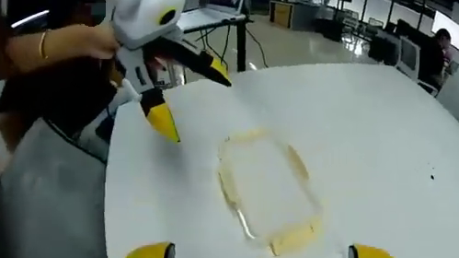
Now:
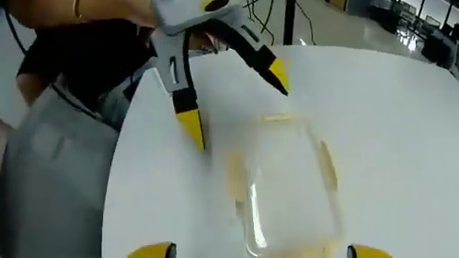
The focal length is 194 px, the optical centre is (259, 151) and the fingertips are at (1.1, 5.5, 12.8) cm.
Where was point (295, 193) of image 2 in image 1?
[274, 188]
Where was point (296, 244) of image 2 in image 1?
[286, 227]
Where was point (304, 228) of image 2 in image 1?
[290, 213]
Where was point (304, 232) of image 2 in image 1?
[289, 216]
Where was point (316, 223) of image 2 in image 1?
[299, 208]
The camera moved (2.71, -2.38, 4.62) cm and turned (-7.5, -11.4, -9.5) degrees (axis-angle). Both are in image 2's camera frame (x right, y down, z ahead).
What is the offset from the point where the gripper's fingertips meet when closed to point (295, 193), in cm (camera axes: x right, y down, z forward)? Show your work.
In image 1: (274, 188)
Lens distortion: small
Corrected for the turn = (274, 188) rotated by (7.5, 11.4, 9.5) degrees = (309, 168)
Shift in y = 168 - 193 = -25 px
Pixels from centre = 168 - 151 = 17 px
Depth = (focal length * move down - pixels from centre * move ahead) / shift = (194 * (-2.38) - 17 * 4.62) / (-25) = (-461.72 - 78.54) / (-25) = -540.26 / (-25) = 21.6 cm
Right of the camera = (x - centre x) * depth / focal length = (295 - 259) * 21.6 / 194 = 4.0 cm
Down from the camera = (y - centre y) * depth / focal length = (193 - 151) * 21.6 / 194 = 4.7 cm
From the fingertips = (right, down, depth) - fingertips = (4.0, 4.7, 21.6) - (1.1, 5.5, 12.8) = (2.9, -0.8, 8.8) cm
Between the fingers? no
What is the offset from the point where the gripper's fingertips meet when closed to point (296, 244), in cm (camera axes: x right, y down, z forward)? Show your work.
In image 1: (286, 227)
Lens distortion: too large to triangulate
Estimated depth ~ 18.5 cm
Right of the camera ~ 3.9 cm
Down from the camera ~ 9.8 cm
From the fingertips = (right, down, depth) - fingertips = (3.9, 9.8, 18.5) - (1.1, 5.5, 12.8) = (2.8, 4.3, 5.7) cm
Between the fingers? no
